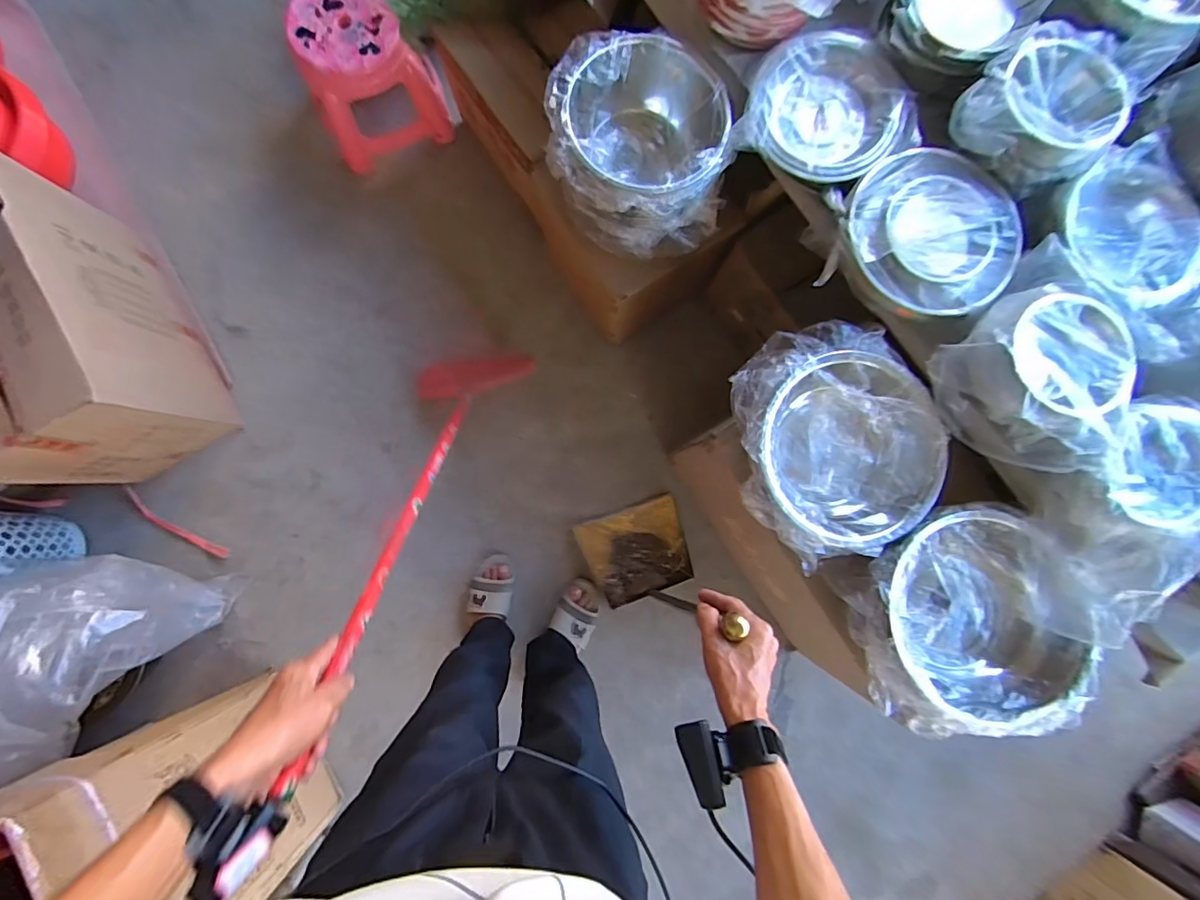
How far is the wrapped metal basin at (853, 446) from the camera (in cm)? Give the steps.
Edge pixels: (813, 325), (813, 572)
Physical span ≈ 40.2 cm
Span in pixels = 572 - 325 = 247 px
Focal length ≈ 500 px
Distance from the camera = focal length × physical span / span in pixels = 500 × 40.2 / 247 = 81.4 cm
